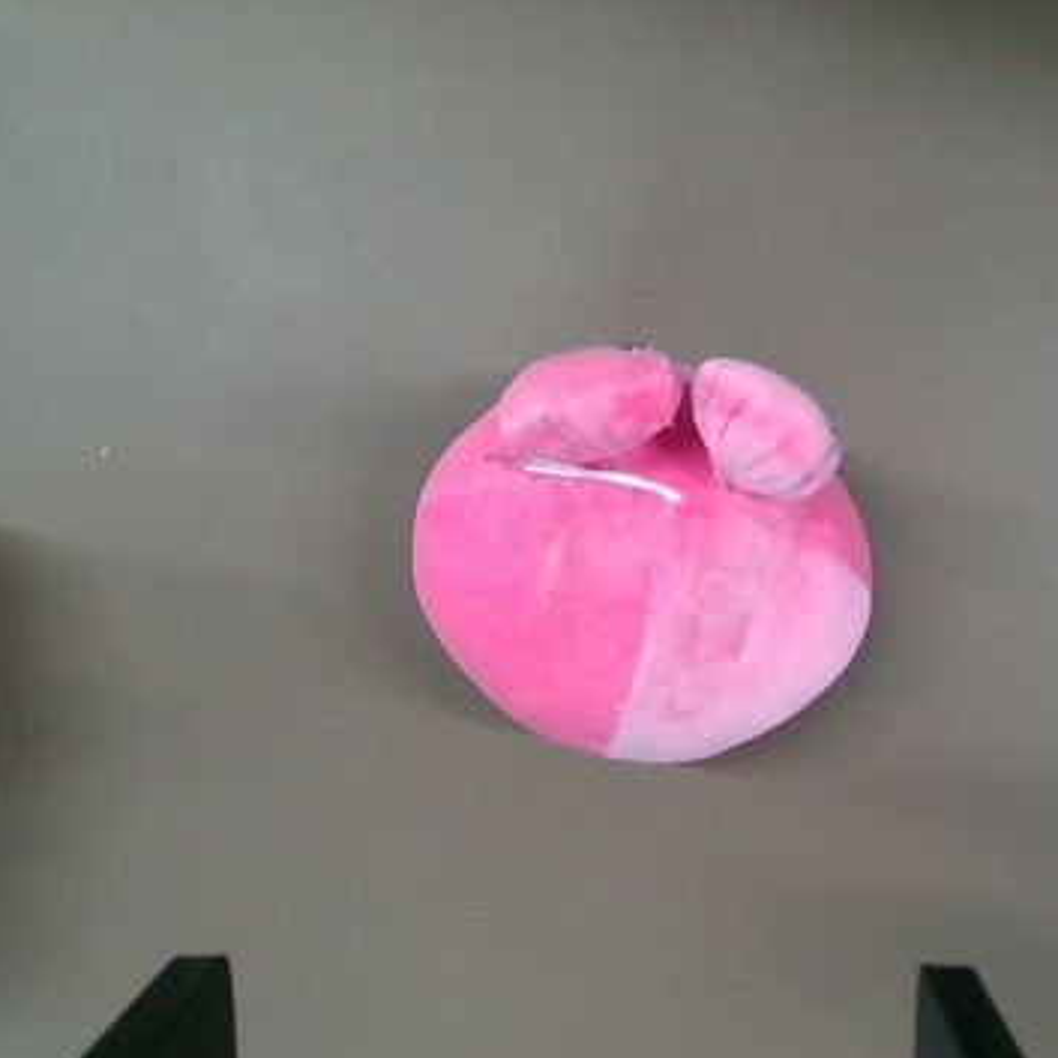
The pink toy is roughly 0.179 meters across.
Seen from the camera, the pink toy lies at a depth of 0.410 meters.
